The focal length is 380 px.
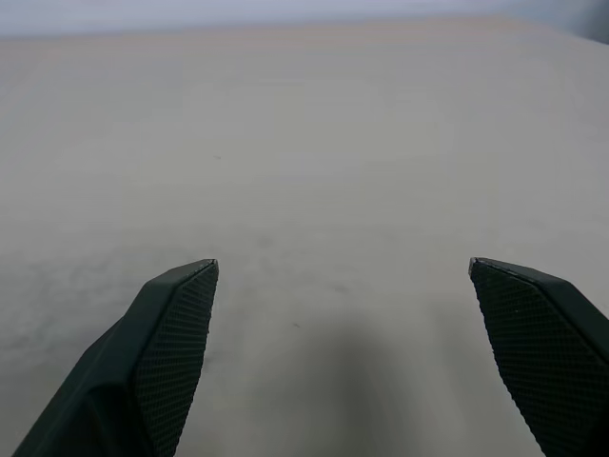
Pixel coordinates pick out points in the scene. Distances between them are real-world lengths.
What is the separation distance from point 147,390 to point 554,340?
0.072 m

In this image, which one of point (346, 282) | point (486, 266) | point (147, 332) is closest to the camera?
point (147, 332)

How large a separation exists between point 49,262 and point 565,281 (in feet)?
0.616

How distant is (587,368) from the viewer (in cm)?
6.1

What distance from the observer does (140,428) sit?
0.198 feet

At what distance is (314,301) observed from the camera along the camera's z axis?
142mm

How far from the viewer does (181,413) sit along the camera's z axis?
75mm

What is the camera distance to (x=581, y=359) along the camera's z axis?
6.2 centimetres

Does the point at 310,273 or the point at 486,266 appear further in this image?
the point at 310,273

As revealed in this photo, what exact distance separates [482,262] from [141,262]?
132 mm

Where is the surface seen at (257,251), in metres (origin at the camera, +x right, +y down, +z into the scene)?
(-0.018, 0.009, 0.164)

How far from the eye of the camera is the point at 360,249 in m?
0.162

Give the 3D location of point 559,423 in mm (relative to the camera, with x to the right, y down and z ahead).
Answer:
(47, 35, 67)

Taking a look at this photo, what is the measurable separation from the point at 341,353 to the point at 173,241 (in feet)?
0.302

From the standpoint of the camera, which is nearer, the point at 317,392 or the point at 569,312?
the point at 569,312

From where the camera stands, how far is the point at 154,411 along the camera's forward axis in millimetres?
64

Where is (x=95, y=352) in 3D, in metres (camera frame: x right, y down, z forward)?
(-0.033, 0.020, 0.061)

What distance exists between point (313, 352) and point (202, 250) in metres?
0.071

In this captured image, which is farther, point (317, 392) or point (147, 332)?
point (317, 392)

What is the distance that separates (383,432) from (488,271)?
0.052 meters

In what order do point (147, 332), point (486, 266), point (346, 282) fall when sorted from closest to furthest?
point (147, 332), point (486, 266), point (346, 282)

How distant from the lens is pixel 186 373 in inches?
3.08

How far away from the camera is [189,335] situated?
0.082 meters
